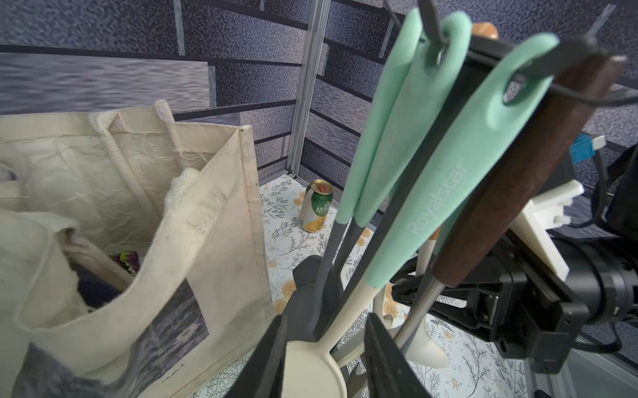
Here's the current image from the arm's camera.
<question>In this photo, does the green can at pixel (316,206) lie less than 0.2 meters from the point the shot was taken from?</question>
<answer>No.</answer>
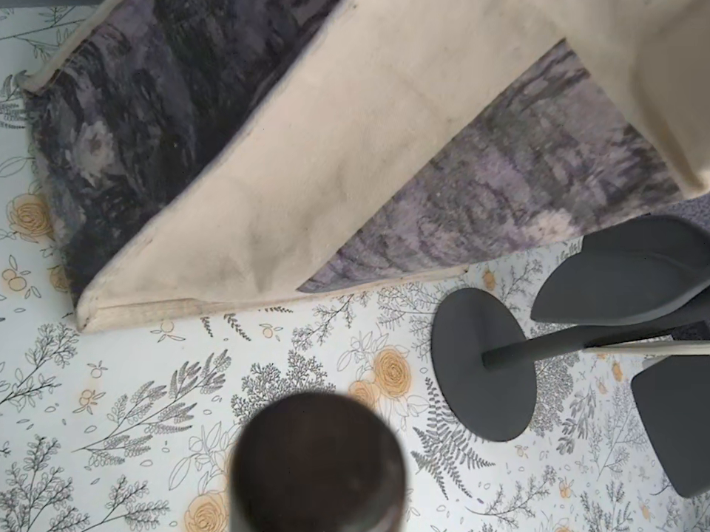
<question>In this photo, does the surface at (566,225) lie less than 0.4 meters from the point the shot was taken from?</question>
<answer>Yes.</answer>
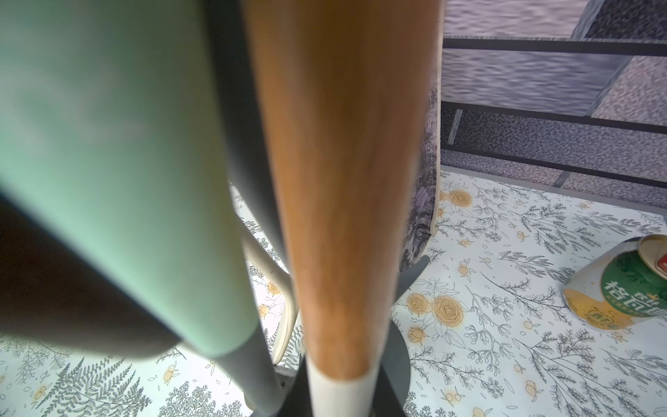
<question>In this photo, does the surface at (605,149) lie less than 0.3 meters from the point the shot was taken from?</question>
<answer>No.</answer>
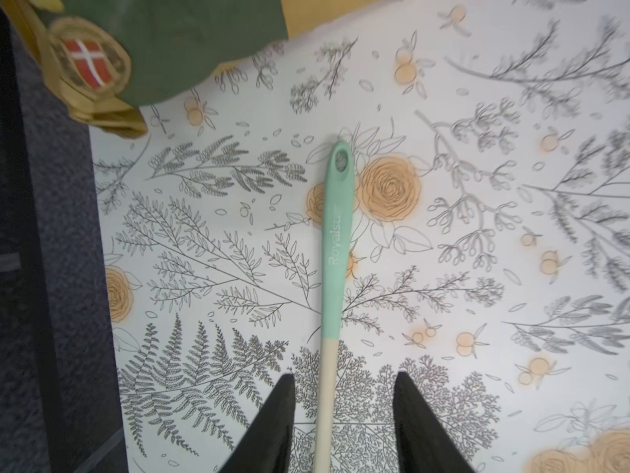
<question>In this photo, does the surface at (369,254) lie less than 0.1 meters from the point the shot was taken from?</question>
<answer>No.</answer>
